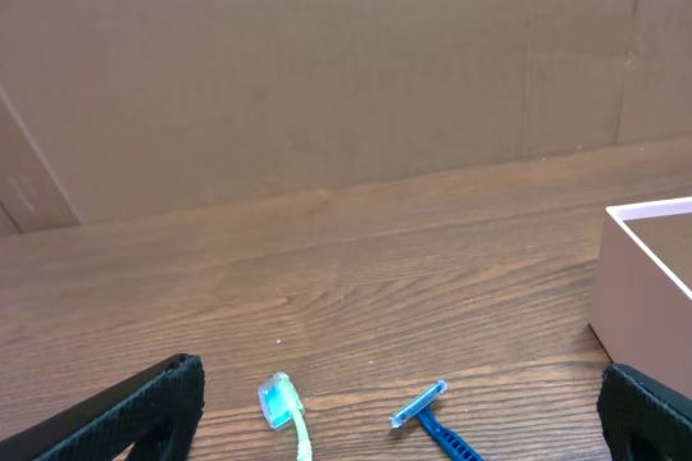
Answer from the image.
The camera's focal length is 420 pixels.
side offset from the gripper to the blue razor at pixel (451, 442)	Right 0.03 meters
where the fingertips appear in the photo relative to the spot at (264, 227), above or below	Below
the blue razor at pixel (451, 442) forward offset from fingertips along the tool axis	0.10 meters
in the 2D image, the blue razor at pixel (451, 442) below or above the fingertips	Below
